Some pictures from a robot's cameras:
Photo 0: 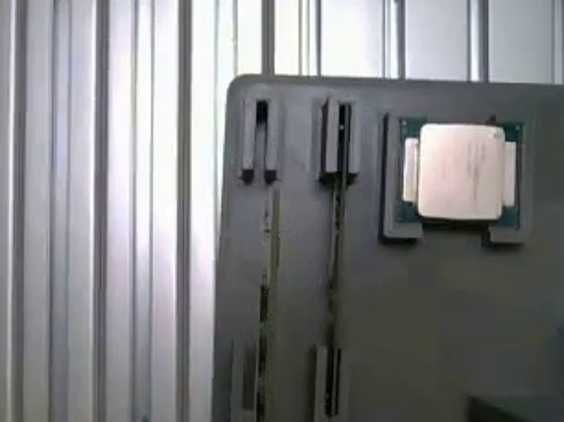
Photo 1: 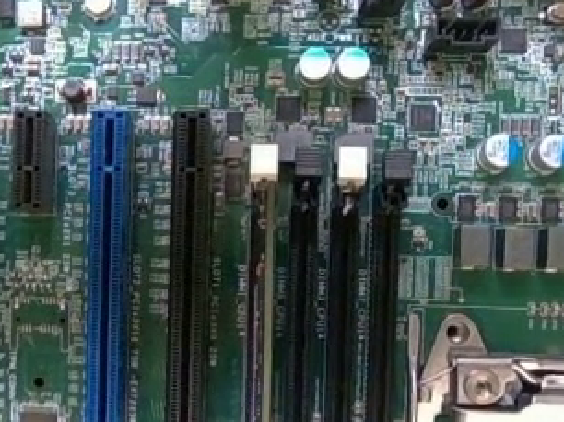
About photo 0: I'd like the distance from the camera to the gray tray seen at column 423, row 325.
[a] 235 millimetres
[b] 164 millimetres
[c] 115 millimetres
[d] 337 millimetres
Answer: [d] 337 millimetres
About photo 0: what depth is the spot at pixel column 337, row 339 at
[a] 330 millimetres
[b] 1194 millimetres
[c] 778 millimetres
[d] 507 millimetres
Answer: [a] 330 millimetres
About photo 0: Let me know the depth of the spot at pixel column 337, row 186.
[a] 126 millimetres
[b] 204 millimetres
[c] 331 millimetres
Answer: [c] 331 millimetres
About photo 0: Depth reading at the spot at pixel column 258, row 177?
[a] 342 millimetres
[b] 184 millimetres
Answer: [a] 342 millimetres
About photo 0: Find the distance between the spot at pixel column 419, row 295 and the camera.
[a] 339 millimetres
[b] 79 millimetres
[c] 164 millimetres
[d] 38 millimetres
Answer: [a] 339 millimetres
